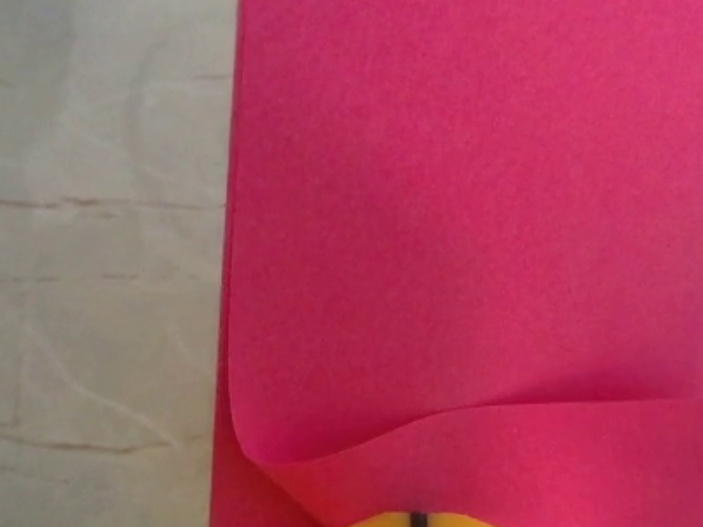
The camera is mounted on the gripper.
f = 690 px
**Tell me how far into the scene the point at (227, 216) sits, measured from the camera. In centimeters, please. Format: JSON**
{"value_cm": 6.7}

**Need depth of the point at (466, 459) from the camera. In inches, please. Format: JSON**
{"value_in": 3.6}

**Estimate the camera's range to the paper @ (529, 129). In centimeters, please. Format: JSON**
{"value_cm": 8.4}

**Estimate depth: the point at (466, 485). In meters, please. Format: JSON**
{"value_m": 0.093}

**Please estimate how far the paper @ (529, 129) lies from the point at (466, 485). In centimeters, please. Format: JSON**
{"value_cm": 4.8}

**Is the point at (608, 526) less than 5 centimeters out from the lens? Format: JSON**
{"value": false}

